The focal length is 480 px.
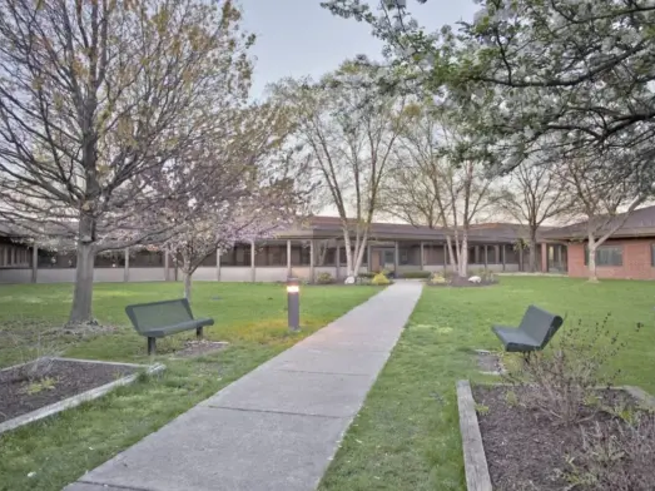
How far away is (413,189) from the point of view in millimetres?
27051

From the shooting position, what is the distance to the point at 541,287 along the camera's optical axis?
76.1 ft

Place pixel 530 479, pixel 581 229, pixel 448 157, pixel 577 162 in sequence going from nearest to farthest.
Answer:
pixel 530 479 < pixel 448 157 < pixel 577 162 < pixel 581 229

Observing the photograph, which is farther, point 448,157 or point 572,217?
point 572,217

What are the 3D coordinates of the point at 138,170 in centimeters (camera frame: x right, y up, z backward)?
(-331, 131, -848)

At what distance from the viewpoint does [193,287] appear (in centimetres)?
2473

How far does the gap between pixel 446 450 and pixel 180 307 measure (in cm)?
623

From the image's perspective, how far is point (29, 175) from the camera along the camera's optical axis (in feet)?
32.4

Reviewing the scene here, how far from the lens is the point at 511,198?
3149 cm

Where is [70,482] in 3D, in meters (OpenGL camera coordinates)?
(-1.76, -1.63, -3.34)

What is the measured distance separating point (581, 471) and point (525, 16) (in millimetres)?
3102

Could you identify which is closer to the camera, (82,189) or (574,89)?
(574,89)

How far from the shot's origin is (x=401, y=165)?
26.3 meters

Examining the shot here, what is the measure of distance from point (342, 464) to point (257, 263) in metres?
27.5

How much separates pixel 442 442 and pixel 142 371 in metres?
3.95

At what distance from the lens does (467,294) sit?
19.3 meters

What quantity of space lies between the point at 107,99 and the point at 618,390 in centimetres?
850

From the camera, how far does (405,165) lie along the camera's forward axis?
2623 centimetres

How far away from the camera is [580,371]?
14.3 feet

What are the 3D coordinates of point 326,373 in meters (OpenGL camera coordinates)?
(-0.01, -1.71, -6.36)

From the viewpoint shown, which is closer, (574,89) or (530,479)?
(530,479)

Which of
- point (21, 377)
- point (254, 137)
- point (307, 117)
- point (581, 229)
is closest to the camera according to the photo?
point (21, 377)

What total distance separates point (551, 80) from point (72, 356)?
7709mm
